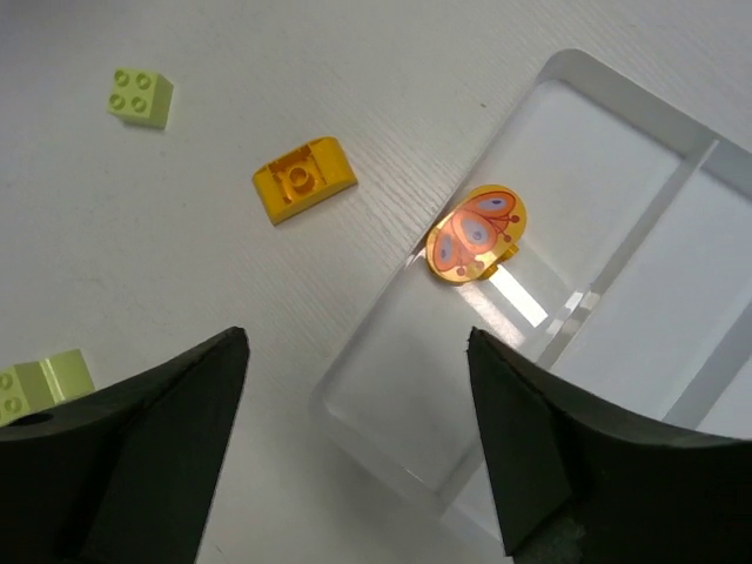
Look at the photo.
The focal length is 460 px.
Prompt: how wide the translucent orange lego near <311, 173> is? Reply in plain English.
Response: Width-wise, the translucent orange lego near <311, 173> comes in at 3.5 cm.

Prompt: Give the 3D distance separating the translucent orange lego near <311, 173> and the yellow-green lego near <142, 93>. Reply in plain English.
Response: The translucent orange lego near <311, 173> and the yellow-green lego near <142, 93> are 12.8 cm apart.

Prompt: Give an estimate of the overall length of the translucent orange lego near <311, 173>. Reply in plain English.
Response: At its longest, the translucent orange lego near <311, 173> measures roughly 5.9 cm.

